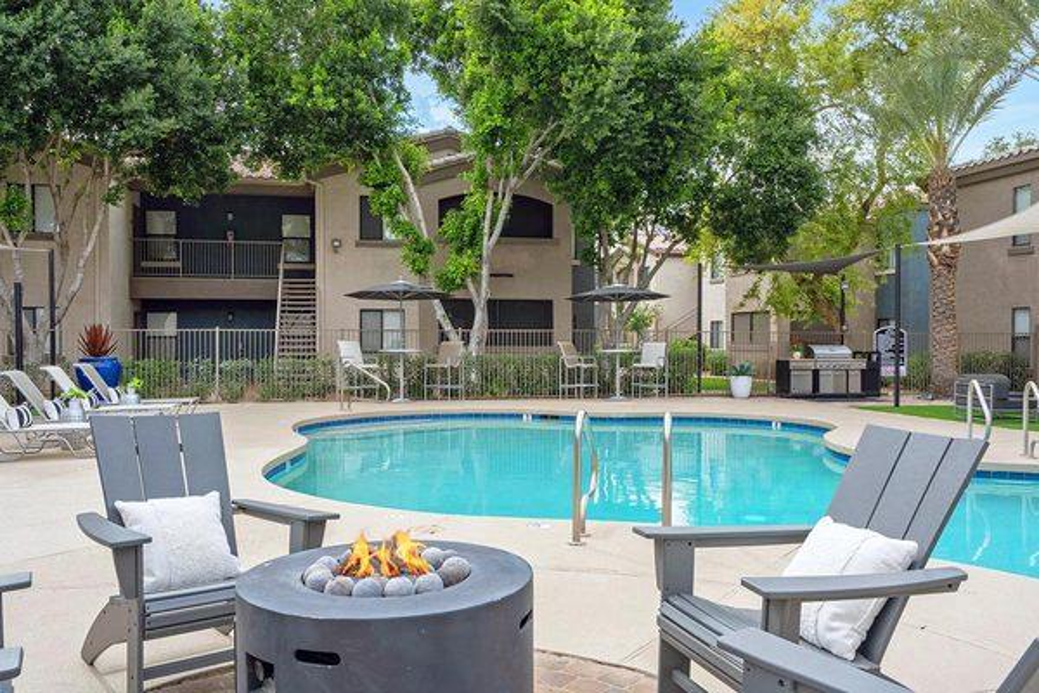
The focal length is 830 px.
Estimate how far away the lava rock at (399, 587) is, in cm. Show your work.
Endpoints: (383, 588), (416, 586)
Actual size ≈ 9.8 cm
Size in pixels = √((416 - 383)² + (588 - 586)²) = 33 px
Depth = focal length × actual size / size in pixels = 830 × 9.8 / 33 = 246.5 cm
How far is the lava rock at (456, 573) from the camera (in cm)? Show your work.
Endpoints: (440, 577), (469, 562)
Actual size ≈ 10.6 cm
Size in pixels = √((469 - 440)² + (577 - 562)²) = 33 px
Depth = focal length × actual size / size in pixels = 830 × 10.6 / 33 = 266.6 cm
